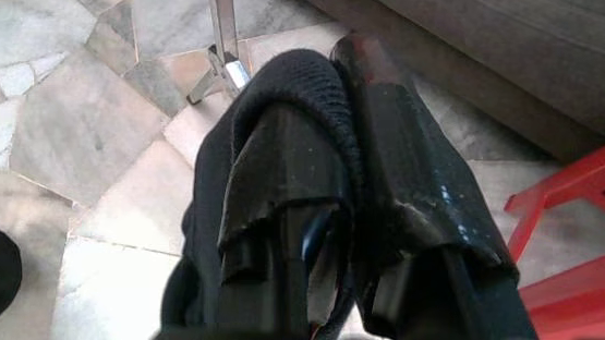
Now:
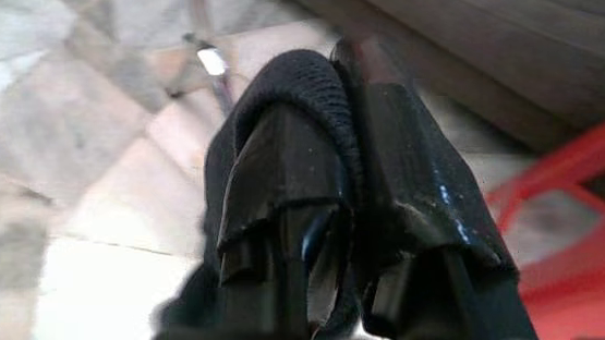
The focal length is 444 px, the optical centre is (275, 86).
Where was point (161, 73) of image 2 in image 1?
[179, 77]
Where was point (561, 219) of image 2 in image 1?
[585, 229]
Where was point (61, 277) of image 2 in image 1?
[80, 278]
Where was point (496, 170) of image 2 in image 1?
[517, 178]
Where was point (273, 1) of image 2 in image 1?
[289, 5]
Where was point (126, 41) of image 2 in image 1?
[144, 45]
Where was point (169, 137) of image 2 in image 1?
[186, 141]
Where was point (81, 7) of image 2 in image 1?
[100, 10]
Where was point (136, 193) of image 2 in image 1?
[154, 196]
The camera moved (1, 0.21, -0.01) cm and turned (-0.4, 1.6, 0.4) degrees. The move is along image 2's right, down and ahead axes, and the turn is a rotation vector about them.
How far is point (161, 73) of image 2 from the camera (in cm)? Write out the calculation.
Same point in image 1: (179, 77)
Lens distortion: small
Corrected for the turn = (179, 77) rotated by (0.4, -1.6, -0.4) degrees = (166, 75)
Parallax in x = 166 − 161 = 5 px, too small to triangulate
Depth ≈ 95.2 cm
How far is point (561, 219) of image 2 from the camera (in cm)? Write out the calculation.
Same point in image 1: (585, 229)
Lens distortion: small
Corrected for the turn = (585, 229) rotated by (0.4, -1.6, -0.4) degrees = (567, 221)
Parallax in x = 567 − 561 = 6 px, too small to triangulate
Depth ≈ 79.0 cm
